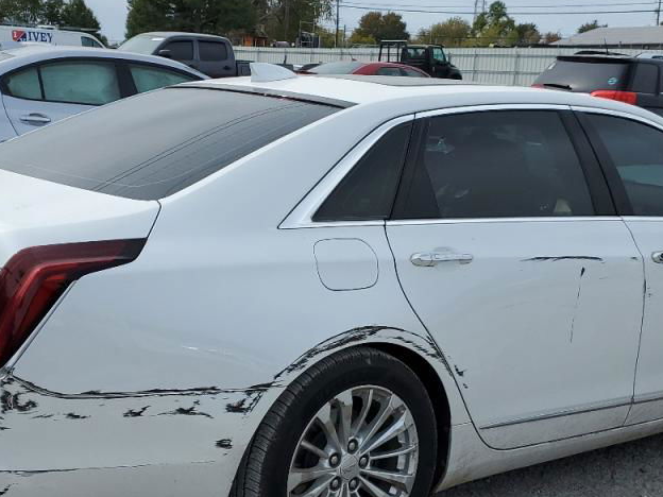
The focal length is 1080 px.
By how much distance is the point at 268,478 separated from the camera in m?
3.08

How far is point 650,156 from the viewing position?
4402mm

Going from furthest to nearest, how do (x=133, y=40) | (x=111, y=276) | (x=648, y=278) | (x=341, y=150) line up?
(x=133, y=40) → (x=648, y=278) → (x=341, y=150) → (x=111, y=276)

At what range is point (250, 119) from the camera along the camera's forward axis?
3692mm

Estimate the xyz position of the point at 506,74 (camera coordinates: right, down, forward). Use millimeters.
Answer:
(6580, -6521, 40991)

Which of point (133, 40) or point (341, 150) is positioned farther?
point (133, 40)

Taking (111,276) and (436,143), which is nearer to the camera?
(111,276)

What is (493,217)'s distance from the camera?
3.75m

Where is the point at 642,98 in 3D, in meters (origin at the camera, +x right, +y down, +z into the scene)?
(3.97, -1.92, 13.90)

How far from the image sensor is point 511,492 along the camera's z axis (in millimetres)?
4228

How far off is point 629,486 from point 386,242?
1730mm

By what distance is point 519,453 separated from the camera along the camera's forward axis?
383 centimetres

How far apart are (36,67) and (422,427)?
24.9 feet

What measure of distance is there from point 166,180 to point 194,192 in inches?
6.7

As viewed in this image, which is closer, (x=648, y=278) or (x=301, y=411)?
(x=301, y=411)

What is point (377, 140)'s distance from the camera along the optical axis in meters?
3.57

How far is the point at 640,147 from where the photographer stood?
4.37 m

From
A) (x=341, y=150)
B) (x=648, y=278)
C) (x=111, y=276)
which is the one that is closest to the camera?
(x=111, y=276)

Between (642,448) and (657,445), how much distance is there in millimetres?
99

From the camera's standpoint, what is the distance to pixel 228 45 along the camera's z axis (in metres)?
21.4

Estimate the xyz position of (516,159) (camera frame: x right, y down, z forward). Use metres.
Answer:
(0.67, -0.32, 3.94)

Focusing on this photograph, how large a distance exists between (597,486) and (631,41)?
69.6 meters

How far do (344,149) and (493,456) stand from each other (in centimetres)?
120
